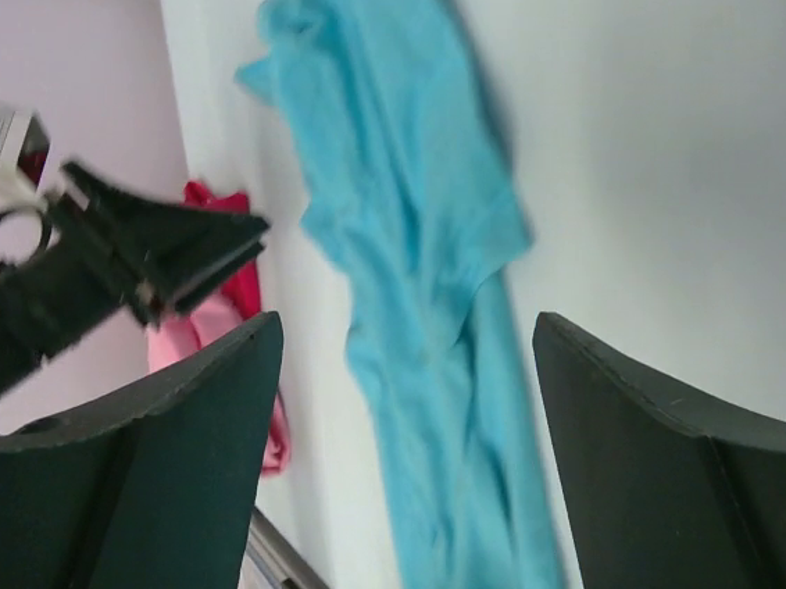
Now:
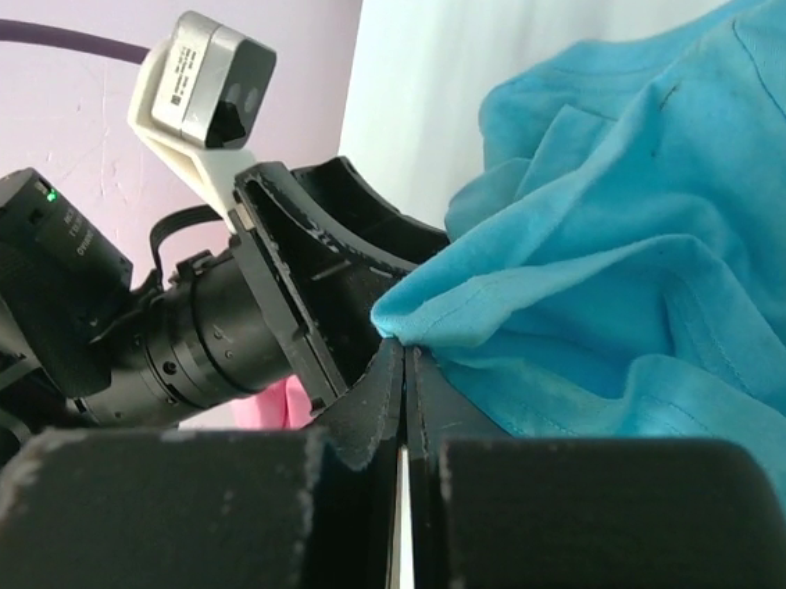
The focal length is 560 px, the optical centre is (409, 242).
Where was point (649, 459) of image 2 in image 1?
on the gripper
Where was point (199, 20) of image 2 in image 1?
moved
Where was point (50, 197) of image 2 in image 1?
out of view
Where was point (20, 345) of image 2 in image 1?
out of view
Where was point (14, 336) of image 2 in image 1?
out of view
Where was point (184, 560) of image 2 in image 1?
on the gripper
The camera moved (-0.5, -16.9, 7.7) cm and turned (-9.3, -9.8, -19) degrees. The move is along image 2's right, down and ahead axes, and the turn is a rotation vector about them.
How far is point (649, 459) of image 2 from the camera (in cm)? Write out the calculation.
Same point in image 1: it moves with the camera, so can't triangulate
Estimated depth ≈ 3.1 cm
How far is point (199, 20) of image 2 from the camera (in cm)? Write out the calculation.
Same point in image 1: it moved, so can't triangulate
Estimated depth ≈ 20.1 cm
